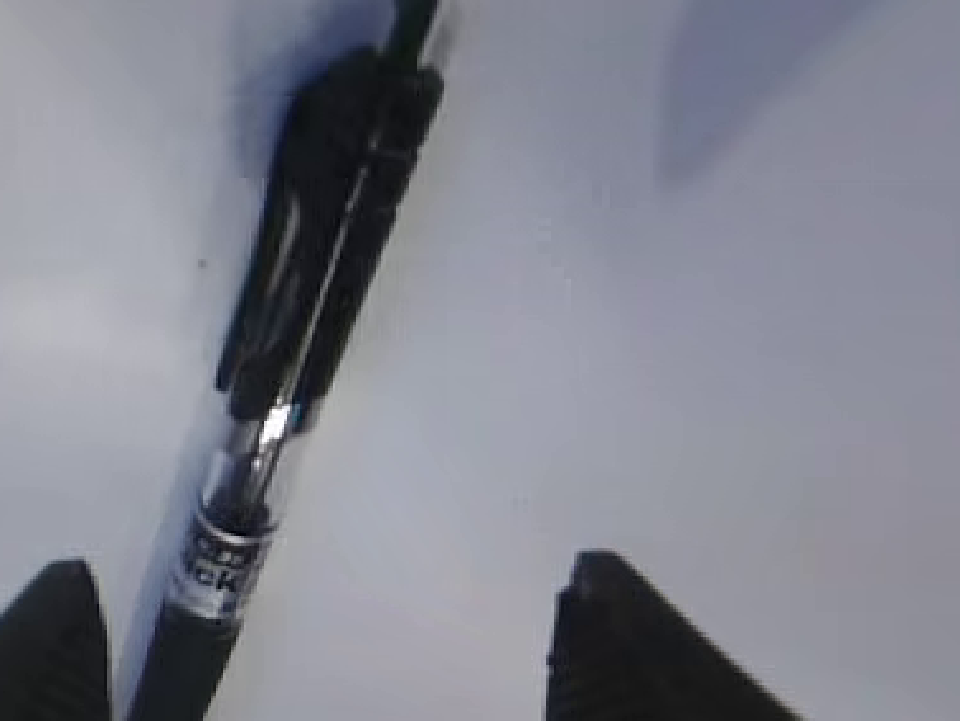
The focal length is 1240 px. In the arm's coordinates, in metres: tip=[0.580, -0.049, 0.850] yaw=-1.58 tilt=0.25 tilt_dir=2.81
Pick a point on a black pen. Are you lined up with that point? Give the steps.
Black pen: pixel (300, 316)
Where the gripper would land: (341, 338)
Offset right in the picture ≈ -0.005 m
Offset up in the picture ≈ 0.003 m
Picture right, in the arm's axes = (cos(yaw), sin(yaw)) = (cos(-1.58), sin(-1.58)) = (-0.009, -1.000)
Picture up, in the arm's axes = (-sin(yaw), cos(yaw)) = (1.000, -0.009)
Move = offset right × picture right + offset up × picture up = -0.005 × (-0.009, -1.000) + 0.003 × (1.000, -0.009) = (0.003, 0.005) m
Target = tip + move = (0.580, -0.049) + (0.003, 0.005) = (0.583, -0.044) m
Length of the move = √(0.003² + 0.005²) = 0.006 m
Lined up (within 0.02 m)? 0.006 < 0.02, so yes
